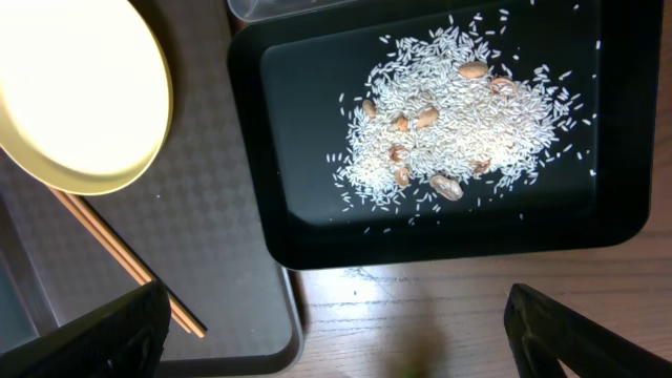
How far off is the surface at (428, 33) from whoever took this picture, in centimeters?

25.0 cm.

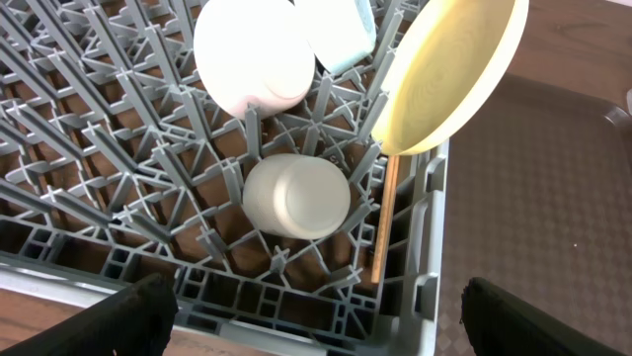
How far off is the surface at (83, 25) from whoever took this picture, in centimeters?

35.7 cm.

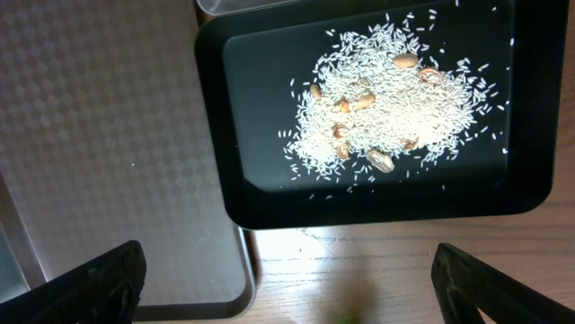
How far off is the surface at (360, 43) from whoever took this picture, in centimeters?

25.4 cm.

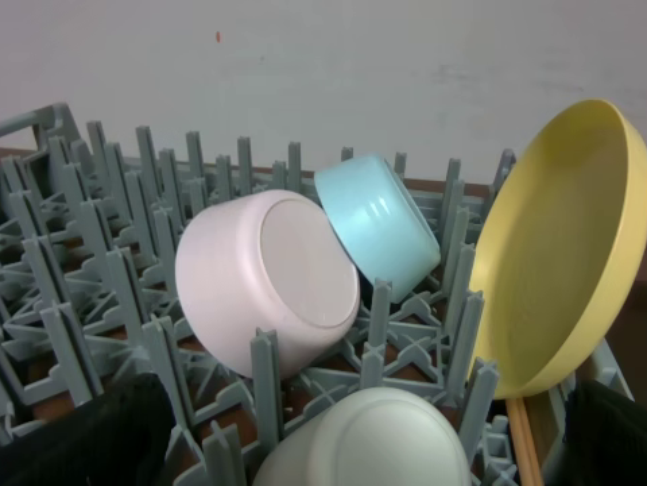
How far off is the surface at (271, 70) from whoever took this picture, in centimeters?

55.9 cm.

